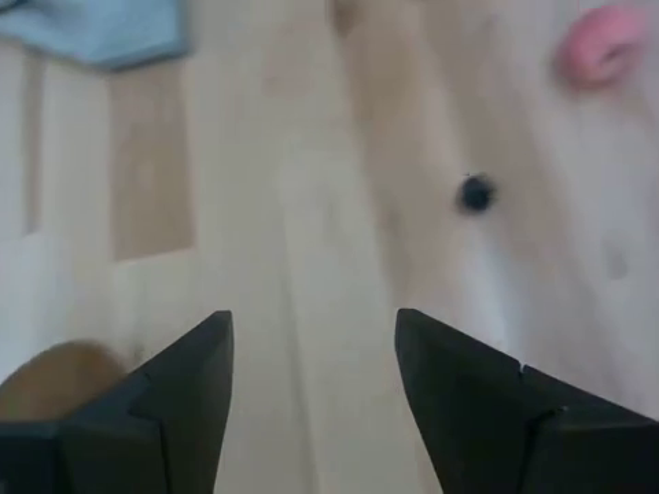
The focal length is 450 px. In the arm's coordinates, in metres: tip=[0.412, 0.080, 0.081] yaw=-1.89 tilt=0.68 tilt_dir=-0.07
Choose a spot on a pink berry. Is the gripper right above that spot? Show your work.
Pink berry: at (603, 47)
Spot straight below the gripper: (339, 353)
Gap right in the picture ≈ 0.119 m
Gap up in the picture ≈ 0.127 m
Picture right, in the arm's axes = (cos(yaw), sin(yaw)) = (cos(-1.89), sin(-1.89)) = (-0.314, -0.949)
Picture up, in the arm's axes = (-sin(yaw), cos(yaw)) = (0.949, -0.314)
Move = gap right × picture right + gap up × picture up = 0.119 × (-0.314, -0.949) + 0.127 × (0.949, -0.314) = (0.083, -0.153) m
Target = tip + move = (0.412, 0.080) + (0.083, -0.153) = (0.495, -0.073) m
Distance to move = √(0.083² + (-0.153)²) = 0.174 m
Lined up (within 0.02 m)? 0.174 ≥ 0.02, so no
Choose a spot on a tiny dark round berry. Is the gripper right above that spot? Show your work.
Tiny dark round berry: at (478, 187)
Spot straight below the gripper: (339, 353)
Gap right in the picture ≈ 0.064 m
Gap up in the picture ≈ 0.071 m
Picture right, in the arm's axes = (cos(yaw), sin(yaw)) = (cos(-1.89), sin(-1.89)) = (-0.314, -0.949)
Picture up, in the arm's axes = (-sin(yaw), cos(yaw)) = (0.949, -0.314)
Move = gap right × picture right + gap up × picture up = 0.064 × (-0.314, -0.949) + 0.071 × (0.949, -0.314) = (0.047, -0.083) m
Target = tip + move = (0.412, 0.080) + (0.047, -0.083) = (0.459, -0.003) m
Distance to move = √(0.047² + (-0.083)²) = 0.095 m
Lined up (within 0.02 m)? 0.095 ≥ 0.02, so no
